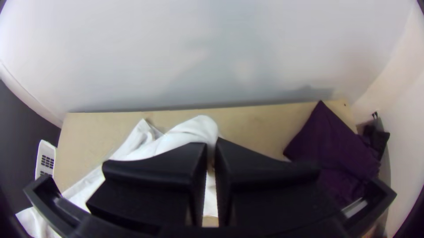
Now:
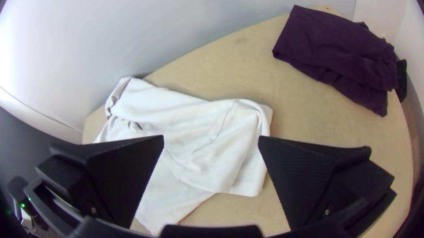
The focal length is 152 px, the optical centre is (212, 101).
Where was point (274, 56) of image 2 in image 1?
[283, 154]
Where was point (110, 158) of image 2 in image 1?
on the gripper
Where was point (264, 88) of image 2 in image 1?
hidden
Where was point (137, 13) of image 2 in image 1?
[154, 47]
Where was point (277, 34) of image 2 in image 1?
[292, 125]
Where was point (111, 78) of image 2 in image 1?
[104, 94]
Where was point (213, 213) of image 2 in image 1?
out of view
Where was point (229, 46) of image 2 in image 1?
[244, 122]
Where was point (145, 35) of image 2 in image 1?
[156, 72]
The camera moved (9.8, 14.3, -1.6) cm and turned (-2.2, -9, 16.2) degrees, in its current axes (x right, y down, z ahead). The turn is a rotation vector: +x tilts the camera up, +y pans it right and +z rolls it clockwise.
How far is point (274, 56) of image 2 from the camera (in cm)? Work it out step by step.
Same point in image 1: (283, 154)
Lens distortion: too large to triangulate
Estimated depth ≈ 28.9 cm
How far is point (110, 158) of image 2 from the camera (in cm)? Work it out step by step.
Same point in image 1: it moves with the camera, so can't triangulate
Estimated depth ≈ 5.0 cm
